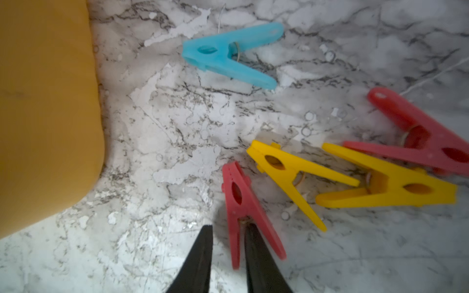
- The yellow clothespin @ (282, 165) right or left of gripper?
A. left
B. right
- B.
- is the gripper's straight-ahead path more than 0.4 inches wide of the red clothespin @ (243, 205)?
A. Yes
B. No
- A.
